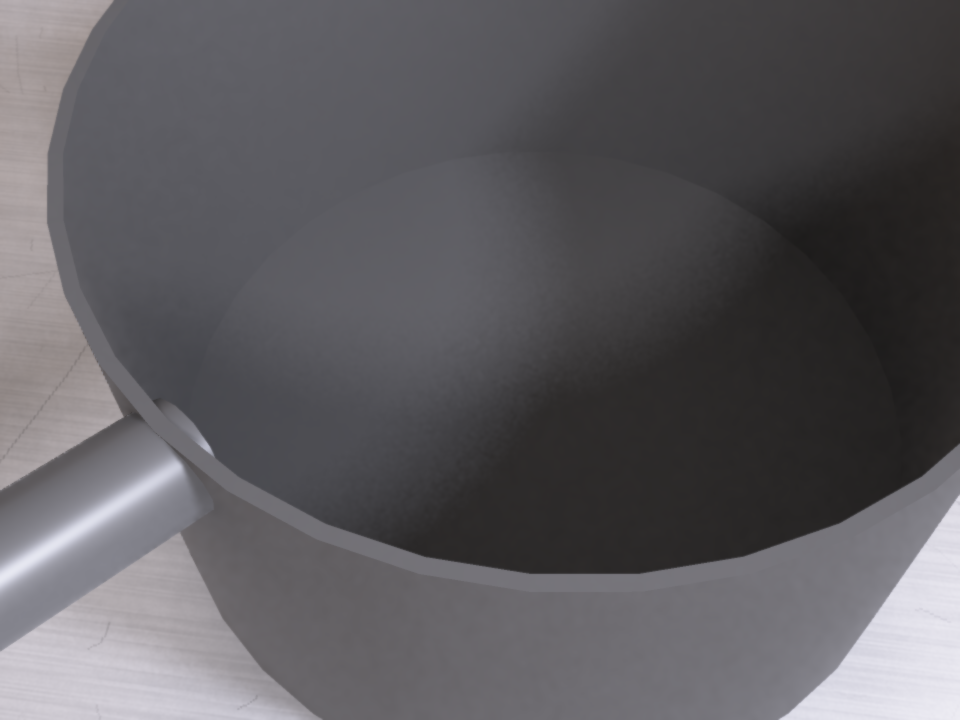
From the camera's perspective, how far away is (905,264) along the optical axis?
34.1 centimetres

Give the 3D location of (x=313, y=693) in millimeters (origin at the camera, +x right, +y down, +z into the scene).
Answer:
(-37, 74, 297)

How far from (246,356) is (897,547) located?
0.192 meters

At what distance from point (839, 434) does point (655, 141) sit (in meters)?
0.103

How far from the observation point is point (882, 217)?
34.5 centimetres

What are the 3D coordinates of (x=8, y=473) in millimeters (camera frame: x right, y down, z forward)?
(-123, 30, 350)

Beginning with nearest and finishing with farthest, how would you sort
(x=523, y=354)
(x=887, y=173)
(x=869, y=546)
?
(x=869, y=546), (x=887, y=173), (x=523, y=354)

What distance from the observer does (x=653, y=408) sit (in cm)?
35.6

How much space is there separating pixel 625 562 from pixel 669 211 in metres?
0.114

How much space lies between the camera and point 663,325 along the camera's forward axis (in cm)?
37.1

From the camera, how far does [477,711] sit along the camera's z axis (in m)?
0.262

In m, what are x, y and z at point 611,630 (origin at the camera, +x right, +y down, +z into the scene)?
(0.022, 0.045, 0.221)

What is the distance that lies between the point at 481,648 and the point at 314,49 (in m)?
0.179

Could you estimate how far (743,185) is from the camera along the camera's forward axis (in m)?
0.388

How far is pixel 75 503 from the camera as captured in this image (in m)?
0.213

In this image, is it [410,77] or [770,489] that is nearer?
[770,489]

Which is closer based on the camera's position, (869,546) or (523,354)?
(869,546)

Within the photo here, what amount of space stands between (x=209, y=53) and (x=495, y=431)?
119mm

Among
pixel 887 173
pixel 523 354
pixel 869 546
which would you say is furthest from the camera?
pixel 523 354

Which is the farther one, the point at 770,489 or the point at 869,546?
the point at 770,489

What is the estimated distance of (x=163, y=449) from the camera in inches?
8.74

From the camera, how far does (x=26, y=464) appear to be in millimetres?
351

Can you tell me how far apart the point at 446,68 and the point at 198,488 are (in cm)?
18.6
